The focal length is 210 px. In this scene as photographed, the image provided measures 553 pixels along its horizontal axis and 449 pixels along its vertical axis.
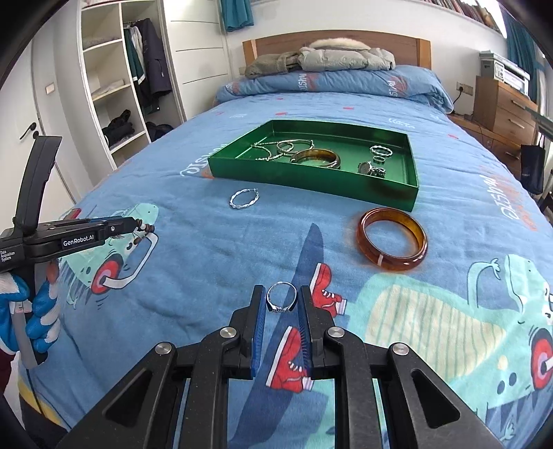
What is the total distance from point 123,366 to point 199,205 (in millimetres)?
227

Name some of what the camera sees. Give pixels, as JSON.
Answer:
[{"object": "silver ring", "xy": [282, 299]}]

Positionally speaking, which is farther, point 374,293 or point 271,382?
point 374,293

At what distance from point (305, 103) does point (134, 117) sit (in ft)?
3.817

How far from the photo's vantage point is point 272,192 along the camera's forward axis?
0.886 feet

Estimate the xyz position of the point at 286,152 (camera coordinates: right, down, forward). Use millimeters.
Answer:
(7, -144, 347)

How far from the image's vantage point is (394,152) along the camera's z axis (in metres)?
0.333

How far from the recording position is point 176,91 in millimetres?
1162

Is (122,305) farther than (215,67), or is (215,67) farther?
(215,67)

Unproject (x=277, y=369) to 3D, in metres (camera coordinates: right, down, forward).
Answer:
(-0.003, 0.093, 0.128)

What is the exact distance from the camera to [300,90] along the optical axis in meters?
1.092

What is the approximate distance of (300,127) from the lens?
0.420m

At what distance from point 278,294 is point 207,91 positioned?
1881 mm

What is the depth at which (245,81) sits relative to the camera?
3.780 feet

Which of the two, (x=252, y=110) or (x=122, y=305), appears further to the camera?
(x=252, y=110)

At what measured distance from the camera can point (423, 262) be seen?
0.167 metres

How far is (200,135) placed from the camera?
57.9 centimetres

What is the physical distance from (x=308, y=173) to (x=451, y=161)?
324 mm
